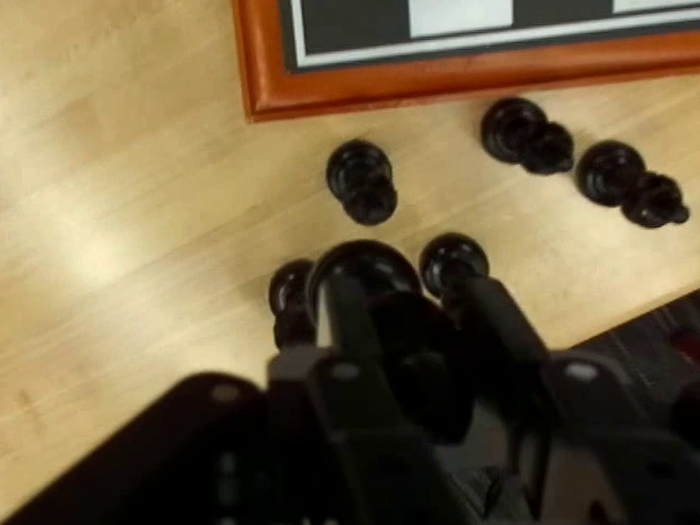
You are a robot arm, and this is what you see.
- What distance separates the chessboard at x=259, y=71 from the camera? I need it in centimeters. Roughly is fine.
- 33 centimeters
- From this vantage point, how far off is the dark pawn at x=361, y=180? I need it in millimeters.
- 321 millimeters
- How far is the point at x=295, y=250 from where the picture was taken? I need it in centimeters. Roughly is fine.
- 37 centimeters
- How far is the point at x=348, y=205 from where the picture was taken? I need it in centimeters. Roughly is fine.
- 32 centimeters
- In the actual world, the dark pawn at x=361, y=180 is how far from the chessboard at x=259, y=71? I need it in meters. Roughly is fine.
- 0.06 meters
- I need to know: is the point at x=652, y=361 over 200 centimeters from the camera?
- No
